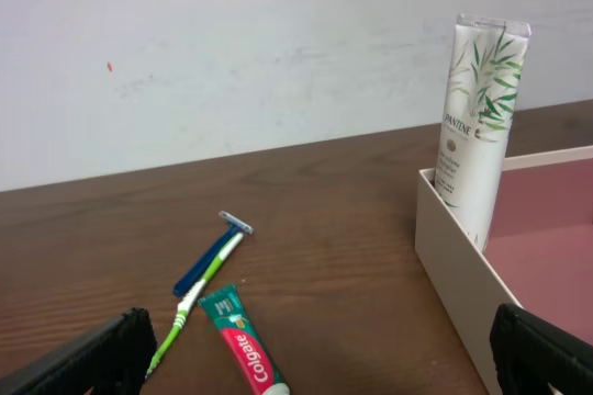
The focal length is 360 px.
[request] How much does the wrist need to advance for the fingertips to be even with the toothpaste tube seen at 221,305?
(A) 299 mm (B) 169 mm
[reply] B
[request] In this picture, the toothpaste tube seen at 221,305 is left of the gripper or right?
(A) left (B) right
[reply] A
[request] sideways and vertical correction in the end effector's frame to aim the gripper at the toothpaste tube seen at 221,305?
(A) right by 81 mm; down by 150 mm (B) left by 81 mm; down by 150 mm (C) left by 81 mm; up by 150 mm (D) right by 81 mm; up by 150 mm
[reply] B
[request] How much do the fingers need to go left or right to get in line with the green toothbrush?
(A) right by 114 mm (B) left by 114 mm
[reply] B
